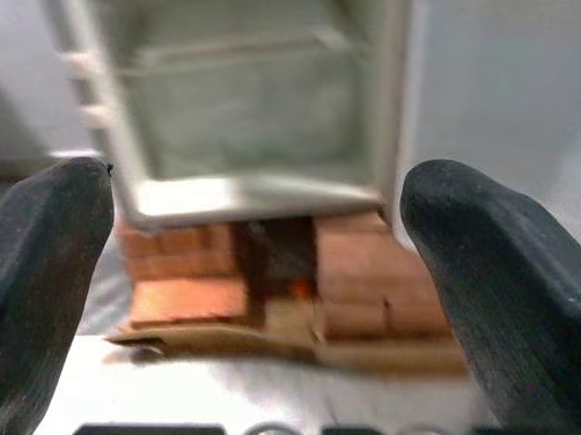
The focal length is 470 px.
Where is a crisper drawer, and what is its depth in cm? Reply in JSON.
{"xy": [258, 110], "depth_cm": 80.5}
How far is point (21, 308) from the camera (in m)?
0.063
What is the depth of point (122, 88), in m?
0.750
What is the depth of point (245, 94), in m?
0.787
